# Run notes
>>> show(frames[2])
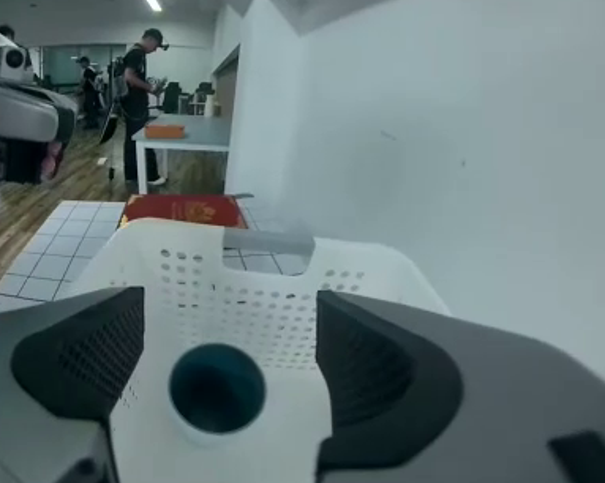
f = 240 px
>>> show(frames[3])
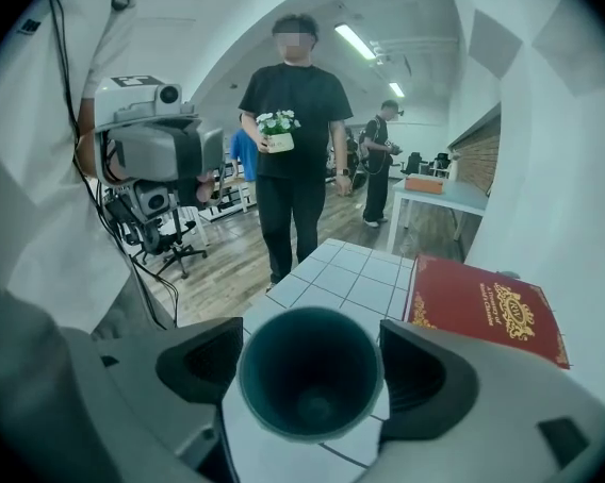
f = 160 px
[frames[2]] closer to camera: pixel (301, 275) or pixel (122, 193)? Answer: pixel (301, 275)
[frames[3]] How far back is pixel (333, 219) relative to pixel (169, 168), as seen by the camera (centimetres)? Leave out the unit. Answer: 254.2
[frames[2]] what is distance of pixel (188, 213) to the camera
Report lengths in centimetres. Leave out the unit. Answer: 49.1
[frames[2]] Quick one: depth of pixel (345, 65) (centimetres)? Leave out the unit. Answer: 54.8
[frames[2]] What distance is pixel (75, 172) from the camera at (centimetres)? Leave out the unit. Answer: 194.9
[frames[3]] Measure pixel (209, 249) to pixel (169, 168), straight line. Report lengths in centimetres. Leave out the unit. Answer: 231.0
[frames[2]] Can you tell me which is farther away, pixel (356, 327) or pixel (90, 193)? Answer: pixel (90, 193)
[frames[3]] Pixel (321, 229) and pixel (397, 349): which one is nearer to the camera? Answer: pixel (397, 349)
